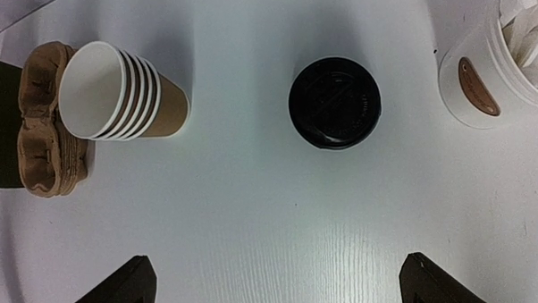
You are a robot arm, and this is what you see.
TCP approach distance the black lid - 201 mm
lateral move to align with the brown oval label - 169 mm to the right
the brown oval label forward offset from the jaw tips along the approach axis - 149 mm
lateral correction for the black lid - 55 mm to the right
